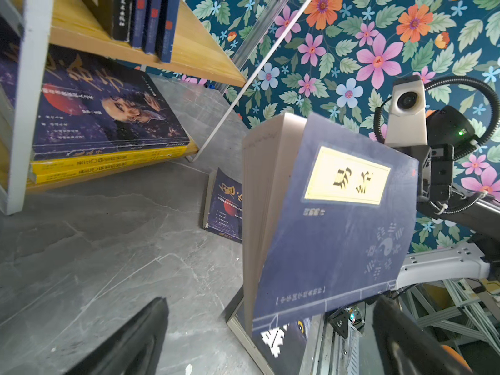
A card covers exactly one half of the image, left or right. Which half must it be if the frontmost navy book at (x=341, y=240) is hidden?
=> right
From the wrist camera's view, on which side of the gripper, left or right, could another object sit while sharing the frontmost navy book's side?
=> right
